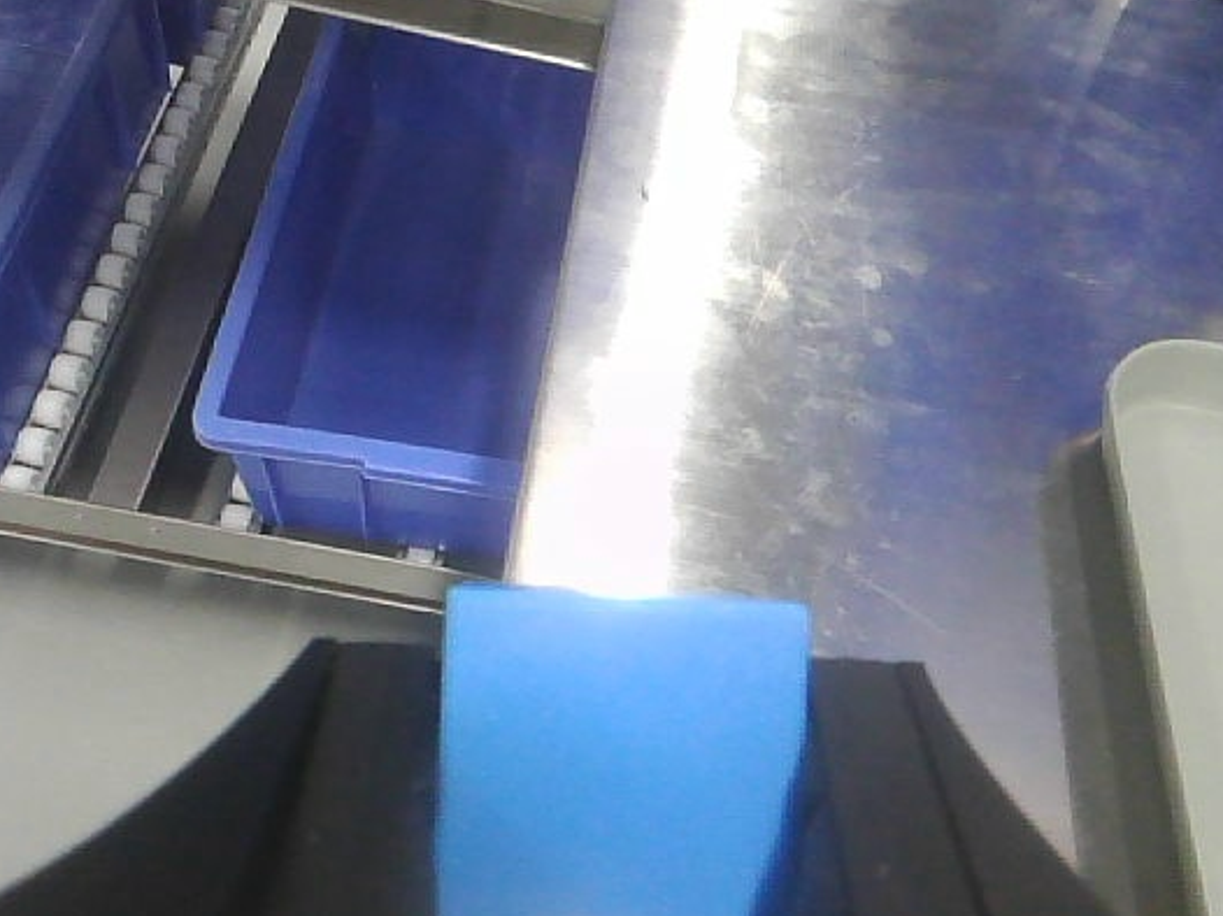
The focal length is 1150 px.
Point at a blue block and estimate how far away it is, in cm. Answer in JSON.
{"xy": [624, 735], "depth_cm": 10.3}
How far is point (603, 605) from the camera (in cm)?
10.5
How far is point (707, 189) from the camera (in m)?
0.35
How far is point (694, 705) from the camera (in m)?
0.10
